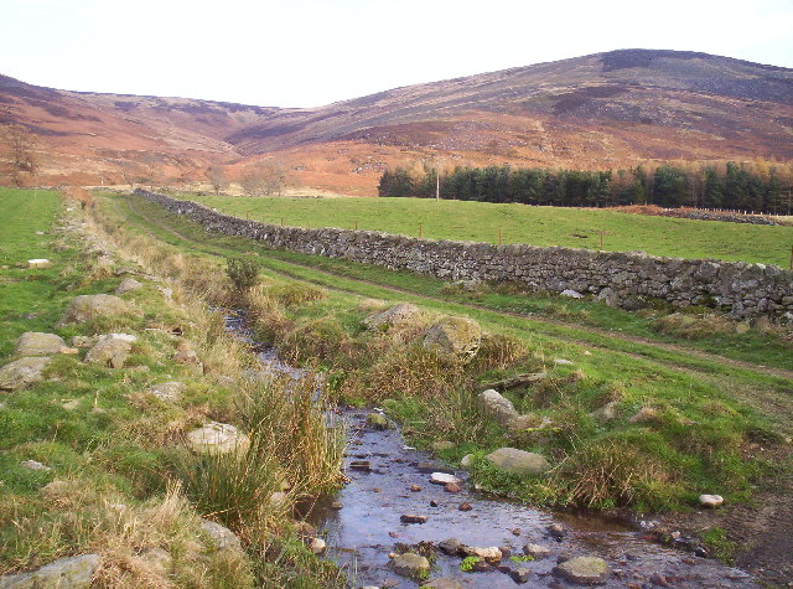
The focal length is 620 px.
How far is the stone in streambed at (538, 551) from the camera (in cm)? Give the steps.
Opposite edges: (522, 547), (550, 554)
Real span ≈ 33.4 cm
Span in the image = √((550 − 522)² + (554 − 547)²) = 29 px
Distance from the camera = focal length × real span ÷ span in the image = 620 × 33.4 ÷ 29 = 714.1 cm
